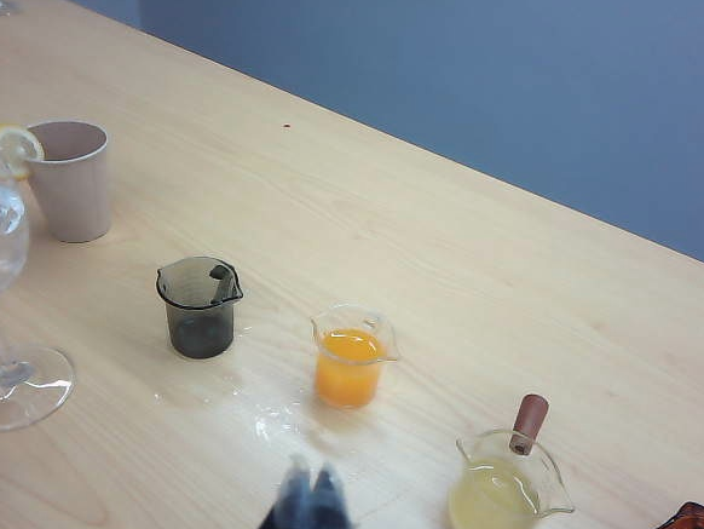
For my depth test, please say which of the surface at [18, 56] and the measuring cup at pixel [198, 309] is the farther object. Answer: The surface at [18, 56].
For my depth test, please say which of the surface at [528, 252] and the surface at [117, 356] is the farther object. Answer: The surface at [528, 252].
For my depth test, please say which of the surface at [587, 134] and the surface at [355, 10] is the farther object. Answer: The surface at [355, 10].
dist the surface at [117, 356] to the measuring cup at pixel [198, 309]? Report lengths in cm. Answer: 8.3 centimetres.
